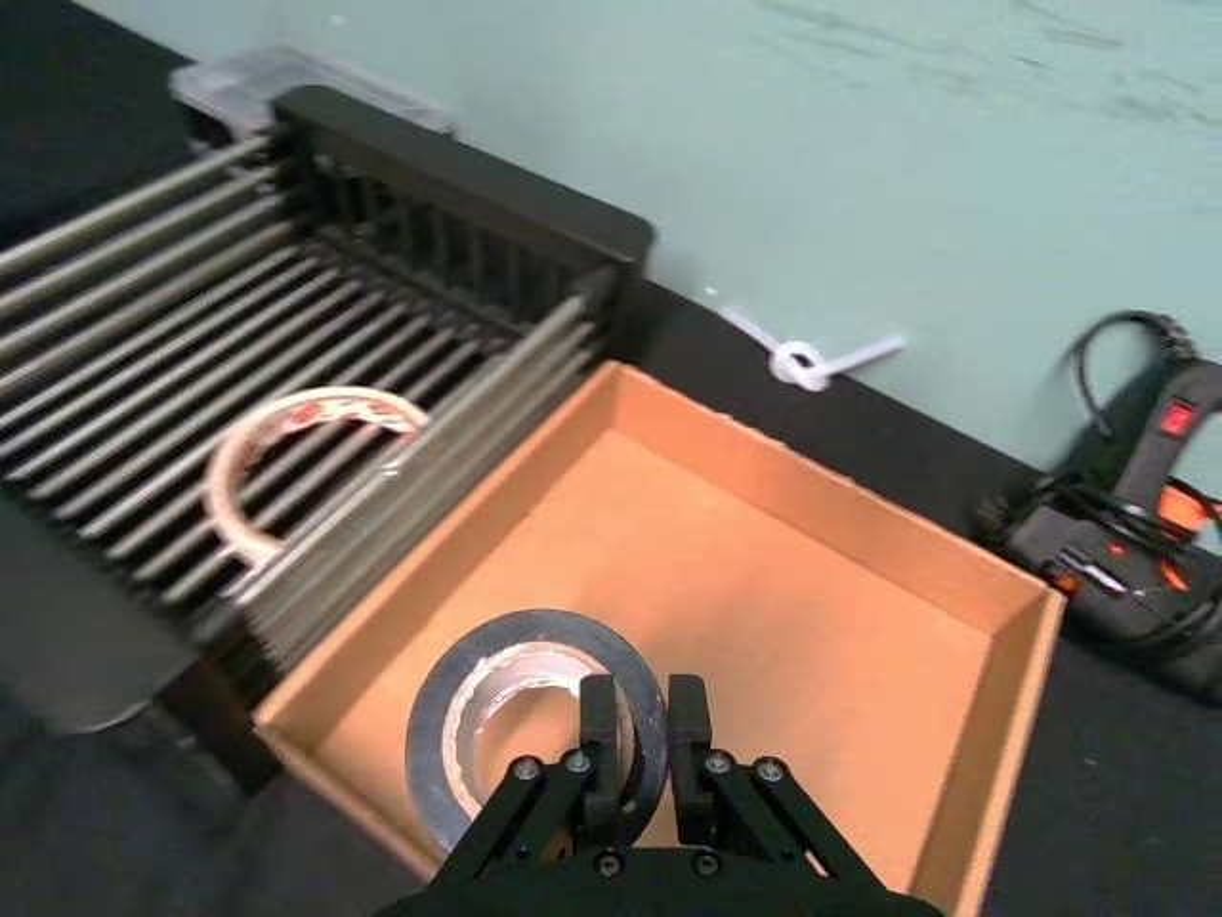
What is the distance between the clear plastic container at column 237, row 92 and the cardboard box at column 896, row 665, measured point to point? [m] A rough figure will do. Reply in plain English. A string stretched from the clear plastic container at column 237, row 92 to the cardboard box at column 896, row 665 would measure 0.49 m.
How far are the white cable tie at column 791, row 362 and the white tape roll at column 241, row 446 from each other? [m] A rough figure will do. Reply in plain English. A string stretched from the white cable tie at column 791, row 362 to the white tape roll at column 241, row 446 would measure 0.26 m.
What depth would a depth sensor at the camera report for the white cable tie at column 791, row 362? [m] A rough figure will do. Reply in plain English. The camera's distance to the white cable tie at column 791, row 362 comes out to 0.39 m.
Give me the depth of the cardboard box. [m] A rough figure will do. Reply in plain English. From where the picture was taken, the cardboard box is about 0.29 m away.
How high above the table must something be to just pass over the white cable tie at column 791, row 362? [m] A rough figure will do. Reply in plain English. The top of the white cable tie at column 791, row 362 is 0.03 m above the table.
